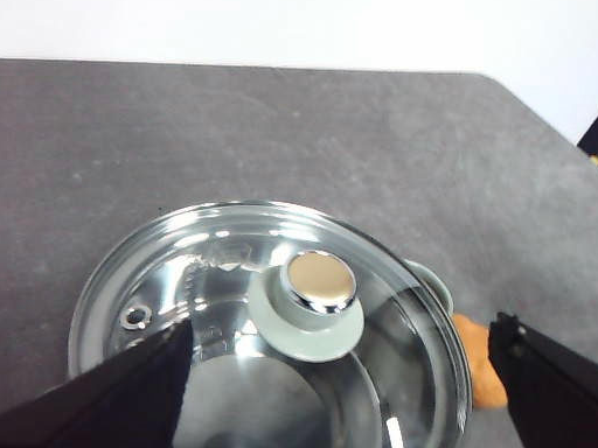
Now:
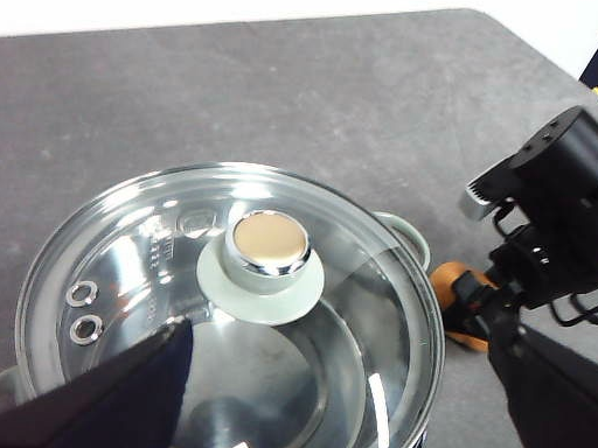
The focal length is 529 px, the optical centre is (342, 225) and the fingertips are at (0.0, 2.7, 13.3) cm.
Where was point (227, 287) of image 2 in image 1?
[272, 319]
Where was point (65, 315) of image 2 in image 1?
[115, 335]
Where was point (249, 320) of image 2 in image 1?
[288, 353]
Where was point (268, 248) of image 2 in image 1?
[319, 286]
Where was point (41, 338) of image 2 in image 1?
[90, 357]
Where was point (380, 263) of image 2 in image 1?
[408, 312]
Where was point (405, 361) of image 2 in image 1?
[429, 409]
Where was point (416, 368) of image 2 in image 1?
[442, 414]
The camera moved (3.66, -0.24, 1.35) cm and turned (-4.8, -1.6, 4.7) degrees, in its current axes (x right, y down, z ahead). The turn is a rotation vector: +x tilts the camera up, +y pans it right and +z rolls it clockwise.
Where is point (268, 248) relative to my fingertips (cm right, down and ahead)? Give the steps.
Match in image 1: (319, 286)
Lens distortion: small
Corrected for the turn = (319, 286) rotated by (4.8, 1.6, -4.7) degrees = (337, 242)
Shift in x = 337 - 268 = 69 px
Pixels from centre = 337 - 342 = -5 px
Depth = (focal length * move right - pixels from centre * move ahead) / shift = (529 * 3.66 - (-5) * 1.35) / 69 = (1936.14 - (-6.75)) / 69 = 1942.89 / 69 = 28.2 cm
Right of the camera = (x - centre x) * depth / focal length = (268 - 342) * 28.2 / 529 = -3.9 cm
Down from the camera = (y - centre y) * depth / focal length = (248 - 225) * 28.2 / 529 = 1.2 cm
Offset = (right, down, depth) - fingertips = (-3.9, 1.2, 28.2) - (0.0, 2.7, 13.3) = (-3.9, -1.5, 14.9) cm
If I closed now, would that point be between the fingertips? no
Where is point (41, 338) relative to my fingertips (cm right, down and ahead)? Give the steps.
Match in image 1: (90, 357)
Lens distortion: small
Corrected for the turn = (90, 357) rotated by (4.8, 1.6, -4.7) degrees = (122, 328)
Shift in x = 122 - 41 = 81 px
Pixels from centre = 122 - 342 = -220 px
Depth = (focal length * move right - pixels from centre * move ahead) / shift = (529 * 3.66 - (-220) * 1.35) / 81 = (1936.14 - (-297)) / 81 = 2233.14 / 81 = 27.6 cm
Right of the camera ≈ -15.5 cm
Down from the camera ≈ 5.9 cm
Offset = (right, down, depth) - fingertips = (-15.5, 5.9, 27.6) - (0.0, 2.7, 13.3) = (-15.5, 3.2, 14.3) cm
If I closed now, would that point be between the fingertips? no
